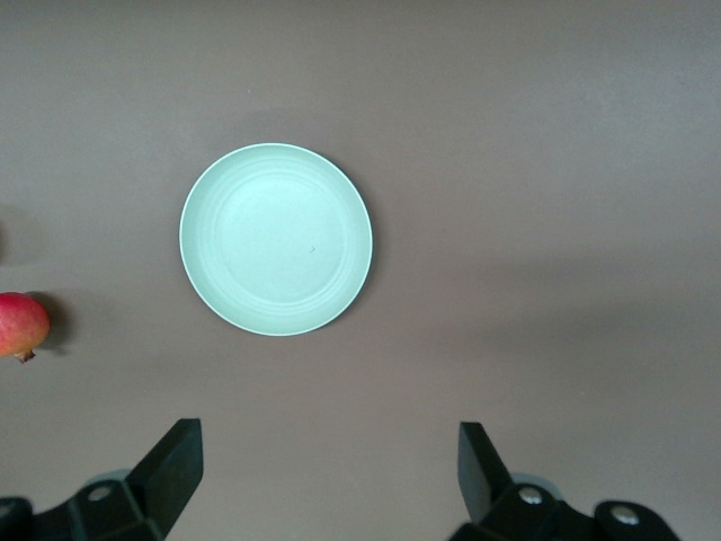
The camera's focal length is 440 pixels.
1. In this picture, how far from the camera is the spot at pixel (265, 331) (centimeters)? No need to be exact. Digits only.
54
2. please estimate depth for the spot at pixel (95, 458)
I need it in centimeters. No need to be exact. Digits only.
60
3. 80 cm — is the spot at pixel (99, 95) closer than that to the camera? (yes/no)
yes
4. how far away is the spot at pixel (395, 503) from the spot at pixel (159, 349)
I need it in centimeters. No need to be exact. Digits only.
38
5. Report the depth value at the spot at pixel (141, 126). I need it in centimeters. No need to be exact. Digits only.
51
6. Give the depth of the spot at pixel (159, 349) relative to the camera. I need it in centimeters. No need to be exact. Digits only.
57
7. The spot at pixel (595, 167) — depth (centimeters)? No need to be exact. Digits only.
51
